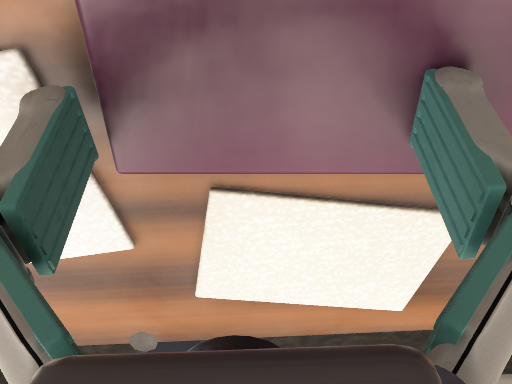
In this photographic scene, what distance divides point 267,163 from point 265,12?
0.048m

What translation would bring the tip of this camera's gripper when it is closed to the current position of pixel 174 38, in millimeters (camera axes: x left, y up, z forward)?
(18, 17, -16)

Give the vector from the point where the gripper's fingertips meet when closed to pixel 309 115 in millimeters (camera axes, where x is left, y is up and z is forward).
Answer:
(-16, 1, 2)

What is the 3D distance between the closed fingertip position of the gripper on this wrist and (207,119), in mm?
12

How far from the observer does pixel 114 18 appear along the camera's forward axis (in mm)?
115

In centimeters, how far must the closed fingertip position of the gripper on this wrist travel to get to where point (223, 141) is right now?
1.2

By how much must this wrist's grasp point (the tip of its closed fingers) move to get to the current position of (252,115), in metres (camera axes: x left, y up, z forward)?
(0.000, 0.001, 0.001)

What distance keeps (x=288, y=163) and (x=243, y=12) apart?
0.050m

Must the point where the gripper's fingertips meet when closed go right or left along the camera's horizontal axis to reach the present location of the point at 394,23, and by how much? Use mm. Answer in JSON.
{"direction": "right", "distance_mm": 35}

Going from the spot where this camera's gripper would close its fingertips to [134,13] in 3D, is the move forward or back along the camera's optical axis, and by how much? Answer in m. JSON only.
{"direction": "back", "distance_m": 0.020}

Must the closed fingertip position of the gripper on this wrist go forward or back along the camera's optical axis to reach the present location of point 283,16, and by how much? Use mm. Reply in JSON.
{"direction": "back", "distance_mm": 19}

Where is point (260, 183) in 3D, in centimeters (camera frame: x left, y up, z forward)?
(-0.2, 0.3, 17.6)

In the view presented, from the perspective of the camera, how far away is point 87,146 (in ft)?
0.444

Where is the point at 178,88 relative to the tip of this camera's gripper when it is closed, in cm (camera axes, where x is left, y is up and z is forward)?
(1.9, 0.7, -0.6)

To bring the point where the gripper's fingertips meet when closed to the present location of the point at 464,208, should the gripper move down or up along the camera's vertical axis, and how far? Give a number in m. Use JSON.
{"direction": "down", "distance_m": 0.024}

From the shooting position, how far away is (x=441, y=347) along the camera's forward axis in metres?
0.080

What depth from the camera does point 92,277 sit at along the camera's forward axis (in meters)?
0.214

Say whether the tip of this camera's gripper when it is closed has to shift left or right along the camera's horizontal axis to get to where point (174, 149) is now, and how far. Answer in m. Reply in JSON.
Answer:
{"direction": "left", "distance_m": 0.023}

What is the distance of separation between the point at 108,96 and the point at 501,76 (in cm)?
10.4

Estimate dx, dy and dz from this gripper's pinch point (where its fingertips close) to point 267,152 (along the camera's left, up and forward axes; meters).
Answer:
(-0.005, -0.009, 0.011)
